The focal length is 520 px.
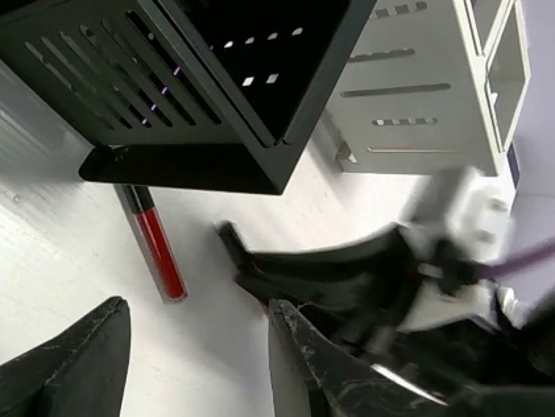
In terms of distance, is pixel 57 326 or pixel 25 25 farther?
pixel 57 326

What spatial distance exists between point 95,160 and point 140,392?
0.148 m

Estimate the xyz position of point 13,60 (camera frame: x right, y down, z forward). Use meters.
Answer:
(-0.116, -0.065, 0.220)

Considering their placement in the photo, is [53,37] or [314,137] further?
[314,137]

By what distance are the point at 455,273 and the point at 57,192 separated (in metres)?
0.198

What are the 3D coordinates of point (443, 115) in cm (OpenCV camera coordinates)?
(11.4, -6.4, 38.0)

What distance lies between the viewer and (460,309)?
11.01 inches

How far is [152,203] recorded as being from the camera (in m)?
0.294

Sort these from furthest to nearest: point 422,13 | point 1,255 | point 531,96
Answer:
point 531,96
point 422,13
point 1,255

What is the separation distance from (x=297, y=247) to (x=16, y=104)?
10.13 inches

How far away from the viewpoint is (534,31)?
747 mm

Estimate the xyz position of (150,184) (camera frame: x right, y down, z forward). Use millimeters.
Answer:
(-58, -11, 233)

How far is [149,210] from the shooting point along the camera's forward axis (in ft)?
0.964

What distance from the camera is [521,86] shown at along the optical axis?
1.446 feet

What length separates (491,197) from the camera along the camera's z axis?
0.806 ft

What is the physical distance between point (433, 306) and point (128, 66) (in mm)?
195

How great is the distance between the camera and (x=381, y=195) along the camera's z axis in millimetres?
552

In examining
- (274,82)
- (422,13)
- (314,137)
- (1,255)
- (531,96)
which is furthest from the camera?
(531,96)

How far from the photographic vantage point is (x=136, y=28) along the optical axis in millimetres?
159

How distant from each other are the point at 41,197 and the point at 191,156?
0.301 feet

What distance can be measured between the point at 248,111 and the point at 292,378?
0.096 m

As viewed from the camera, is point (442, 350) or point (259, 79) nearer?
point (259, 79)

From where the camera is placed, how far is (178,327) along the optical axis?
1.090ft
